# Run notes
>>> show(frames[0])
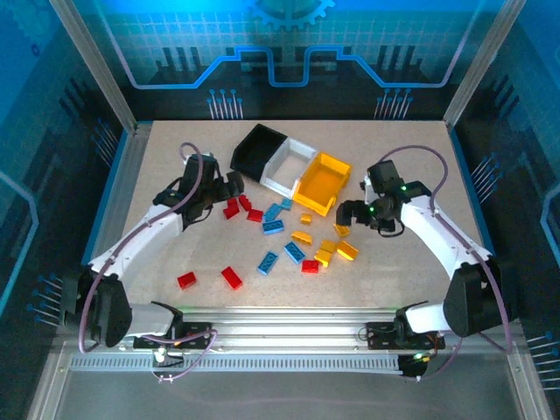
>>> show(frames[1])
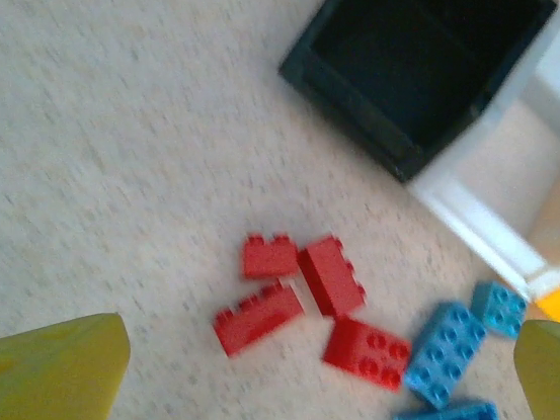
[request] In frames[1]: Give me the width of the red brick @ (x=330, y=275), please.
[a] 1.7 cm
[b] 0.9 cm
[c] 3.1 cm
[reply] c
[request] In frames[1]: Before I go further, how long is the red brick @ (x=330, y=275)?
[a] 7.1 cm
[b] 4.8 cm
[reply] b
